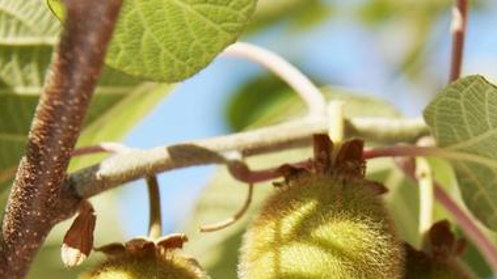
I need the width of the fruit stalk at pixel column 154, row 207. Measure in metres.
0.003 metres
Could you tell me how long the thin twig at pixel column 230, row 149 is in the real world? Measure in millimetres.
99 millimetres
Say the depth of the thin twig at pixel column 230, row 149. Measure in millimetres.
465 millimetres
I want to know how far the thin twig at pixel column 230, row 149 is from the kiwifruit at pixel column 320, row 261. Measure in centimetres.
5.0 centimetres
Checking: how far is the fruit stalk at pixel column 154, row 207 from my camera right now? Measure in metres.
0.469 metres
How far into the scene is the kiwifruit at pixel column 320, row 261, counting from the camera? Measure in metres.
0.436 metres
